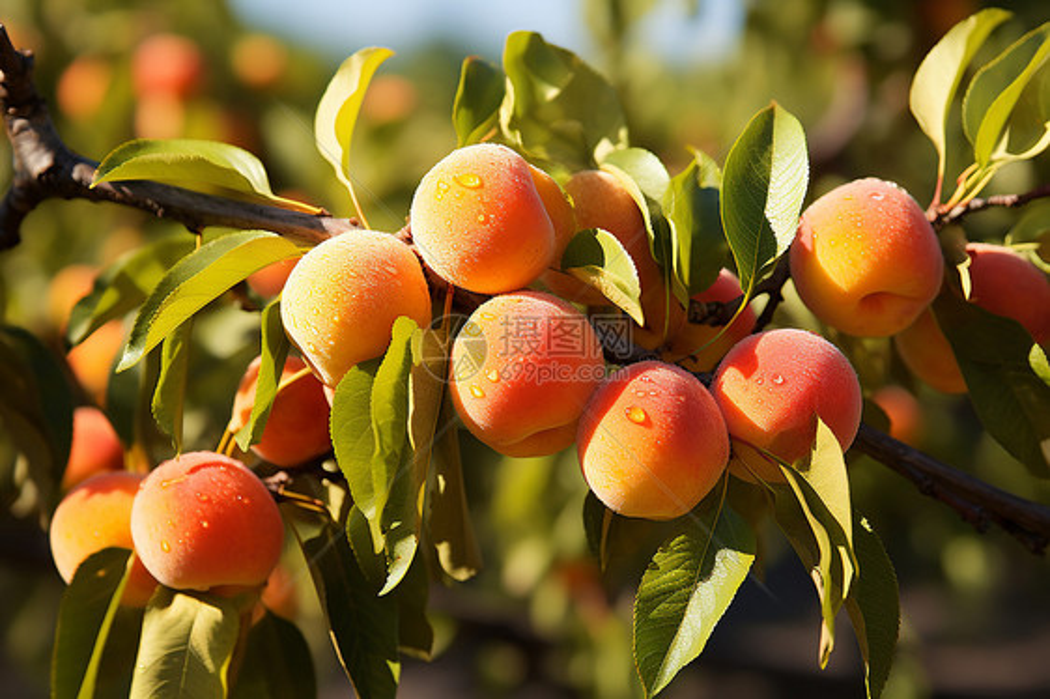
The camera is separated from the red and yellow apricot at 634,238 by 44.1 cm.
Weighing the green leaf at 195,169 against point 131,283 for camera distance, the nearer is the green leaf at 195,169.
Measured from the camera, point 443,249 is 39.7 cm away.
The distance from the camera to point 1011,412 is 45.7 cm.
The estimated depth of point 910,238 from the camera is 42.9 cm.
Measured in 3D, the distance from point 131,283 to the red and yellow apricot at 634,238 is 18.8 cm.
